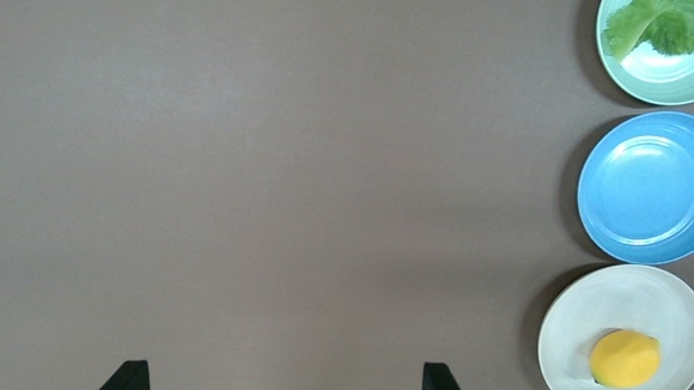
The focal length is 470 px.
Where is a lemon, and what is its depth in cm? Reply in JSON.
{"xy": [624, 358], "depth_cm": 60.3}
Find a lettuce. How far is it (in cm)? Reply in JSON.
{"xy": [653, 10], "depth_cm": 55.9}
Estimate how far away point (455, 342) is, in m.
0.657
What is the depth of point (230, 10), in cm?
59.1
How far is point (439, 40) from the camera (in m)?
0.590
